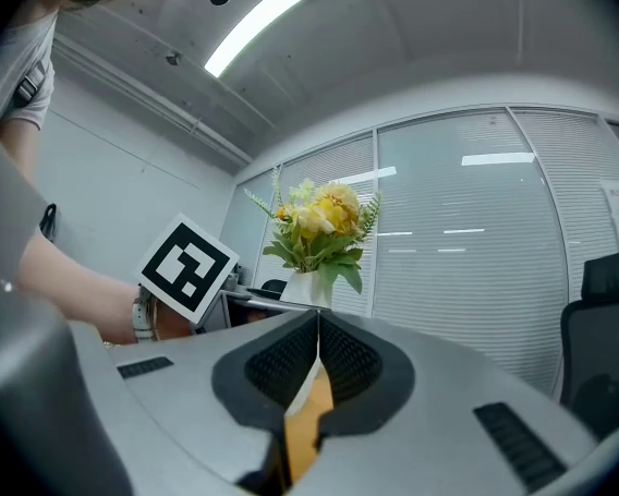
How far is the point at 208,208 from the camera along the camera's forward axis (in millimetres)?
2151

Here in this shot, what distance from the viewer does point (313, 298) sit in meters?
0.19

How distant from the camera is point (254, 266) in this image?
1.52 meters

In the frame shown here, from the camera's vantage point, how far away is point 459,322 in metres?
0.56

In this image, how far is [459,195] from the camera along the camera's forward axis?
0.65m

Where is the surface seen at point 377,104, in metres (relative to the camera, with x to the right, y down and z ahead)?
(0.605, -1.292, 1.084)

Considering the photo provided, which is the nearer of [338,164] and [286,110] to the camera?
[338,164]

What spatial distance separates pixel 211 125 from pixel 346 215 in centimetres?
295.8

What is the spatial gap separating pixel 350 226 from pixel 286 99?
9.033ft

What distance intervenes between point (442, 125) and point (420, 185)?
0.53 m

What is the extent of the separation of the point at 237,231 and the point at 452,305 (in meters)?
2.06

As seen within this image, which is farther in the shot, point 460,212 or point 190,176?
point 190,176

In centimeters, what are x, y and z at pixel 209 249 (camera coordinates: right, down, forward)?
(-8.7, 0.2, 13.3)

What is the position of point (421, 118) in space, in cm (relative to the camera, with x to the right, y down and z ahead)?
(80.5, -92.8, 82.0)

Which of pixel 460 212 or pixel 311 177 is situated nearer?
pixel 460 212

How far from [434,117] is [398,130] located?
29.0 cm

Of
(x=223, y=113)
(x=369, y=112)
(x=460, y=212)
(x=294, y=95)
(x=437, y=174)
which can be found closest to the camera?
(x=460, y=212)

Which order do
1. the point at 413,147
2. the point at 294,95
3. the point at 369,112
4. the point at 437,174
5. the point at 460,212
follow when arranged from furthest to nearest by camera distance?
1. the point at 294,95
2. the point at 369,112
3. the point at 413,147
4. the point at 437,174
5. the point at 460,212

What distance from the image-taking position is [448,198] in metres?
0.69

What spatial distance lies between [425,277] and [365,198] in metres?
0.60

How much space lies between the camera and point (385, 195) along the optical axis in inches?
36.51

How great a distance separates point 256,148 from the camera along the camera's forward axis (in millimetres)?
2259

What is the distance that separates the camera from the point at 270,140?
2.05 meters
